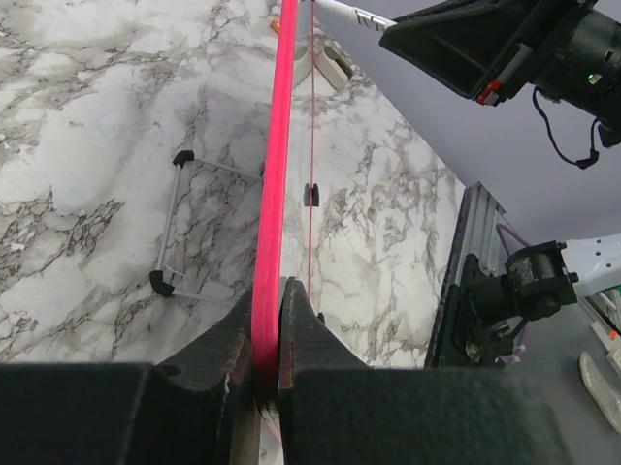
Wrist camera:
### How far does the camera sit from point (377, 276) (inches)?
About 21.3 inches.

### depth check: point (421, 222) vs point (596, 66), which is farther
Point (421, 222).

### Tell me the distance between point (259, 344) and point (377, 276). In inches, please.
About 18.1 inches.

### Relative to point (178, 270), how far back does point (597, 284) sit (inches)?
About 6.1 inches.

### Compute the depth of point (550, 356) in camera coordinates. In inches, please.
About 29.5 inches.

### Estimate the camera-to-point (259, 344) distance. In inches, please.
About 3.6 inches.

